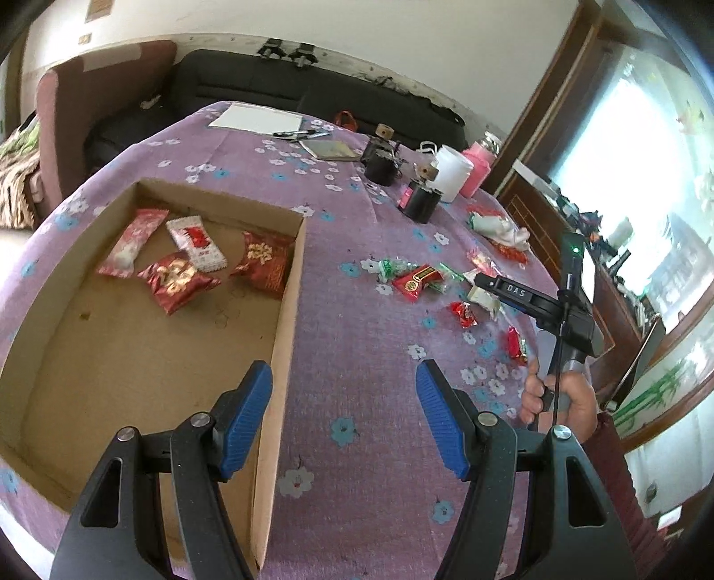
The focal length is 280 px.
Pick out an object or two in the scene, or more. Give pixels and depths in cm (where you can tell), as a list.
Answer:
- shallow cardboard box (286, 321)
- red packet (176, 281): 18.5 cm

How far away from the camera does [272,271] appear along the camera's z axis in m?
0.238

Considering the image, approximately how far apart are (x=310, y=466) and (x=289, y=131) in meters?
0.570

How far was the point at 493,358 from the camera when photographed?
11.55 inches

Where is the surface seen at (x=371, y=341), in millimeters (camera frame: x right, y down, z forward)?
(26, 44, 251)

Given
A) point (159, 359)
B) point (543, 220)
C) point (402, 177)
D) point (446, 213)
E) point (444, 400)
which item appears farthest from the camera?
point (543, 220)

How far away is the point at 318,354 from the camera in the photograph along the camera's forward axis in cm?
22.2

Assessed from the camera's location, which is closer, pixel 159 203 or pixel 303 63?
pixel 159 203

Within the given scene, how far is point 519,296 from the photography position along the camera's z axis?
0.235 metres

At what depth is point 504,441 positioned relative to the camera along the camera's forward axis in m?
0.062

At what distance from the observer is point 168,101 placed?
3.328 feet

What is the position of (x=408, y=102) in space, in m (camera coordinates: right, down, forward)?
(0.372, -1.095, 1.275)

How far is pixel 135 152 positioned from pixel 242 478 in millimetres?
454

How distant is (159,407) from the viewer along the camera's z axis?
0.143m

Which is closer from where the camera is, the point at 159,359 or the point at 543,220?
the point at 159,359

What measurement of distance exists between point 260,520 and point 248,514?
1.14 inches

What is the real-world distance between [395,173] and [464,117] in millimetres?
1536

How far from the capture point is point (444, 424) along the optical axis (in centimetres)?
8.0
